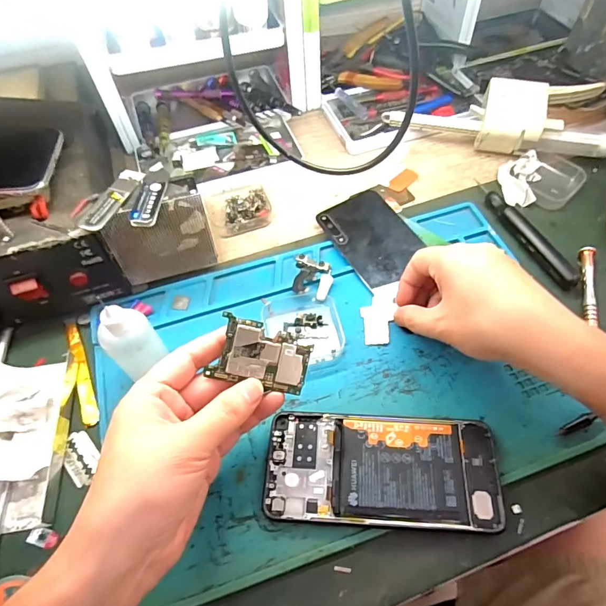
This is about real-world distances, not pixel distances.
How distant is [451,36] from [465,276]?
0.42 meters

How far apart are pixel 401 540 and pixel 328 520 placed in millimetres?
50

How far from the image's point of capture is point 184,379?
26.3 cm

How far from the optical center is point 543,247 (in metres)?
0.39

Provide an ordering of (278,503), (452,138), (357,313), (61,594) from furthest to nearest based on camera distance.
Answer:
(452,138)
(357,313)
(278,503)
(61,594)

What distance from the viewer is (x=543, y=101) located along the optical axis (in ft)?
1.46

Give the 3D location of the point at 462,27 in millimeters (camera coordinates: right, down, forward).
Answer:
(193, -332, 522)

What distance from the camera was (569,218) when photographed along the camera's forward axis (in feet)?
1.39

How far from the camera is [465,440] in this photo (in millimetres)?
294

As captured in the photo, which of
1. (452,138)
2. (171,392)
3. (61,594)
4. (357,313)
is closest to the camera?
(61,594)

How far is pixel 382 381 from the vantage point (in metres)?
0.33

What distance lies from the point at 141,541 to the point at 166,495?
2.4 cm

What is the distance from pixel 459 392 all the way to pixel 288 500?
152 millimetres

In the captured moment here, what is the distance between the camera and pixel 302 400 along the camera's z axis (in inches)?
12.82

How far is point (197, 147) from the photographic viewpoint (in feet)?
1.66

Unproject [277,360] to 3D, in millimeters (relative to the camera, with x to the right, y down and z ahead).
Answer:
(-16, 38, 274)

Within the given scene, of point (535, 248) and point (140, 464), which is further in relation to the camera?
point (535, 248)

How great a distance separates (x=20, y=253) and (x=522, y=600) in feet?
2.02

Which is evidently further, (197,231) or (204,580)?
(197,231)

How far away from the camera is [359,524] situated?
0.27 meters

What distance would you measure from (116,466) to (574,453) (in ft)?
0.98

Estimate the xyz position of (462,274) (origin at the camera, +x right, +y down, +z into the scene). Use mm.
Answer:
(105, -19, 277)

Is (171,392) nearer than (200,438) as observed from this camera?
No
